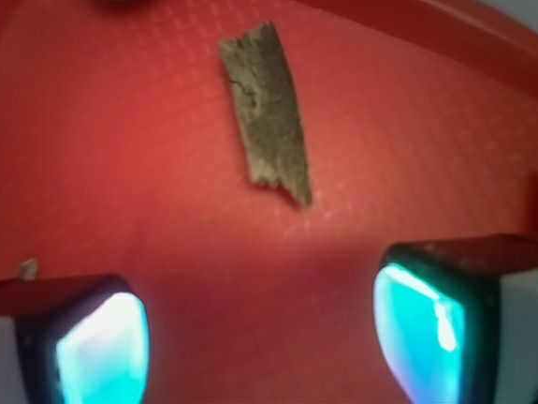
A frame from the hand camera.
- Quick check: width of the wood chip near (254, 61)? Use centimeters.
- I'd put it at 2.0 cm.
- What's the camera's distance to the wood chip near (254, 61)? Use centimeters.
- Its depth is about 10.3 cm.
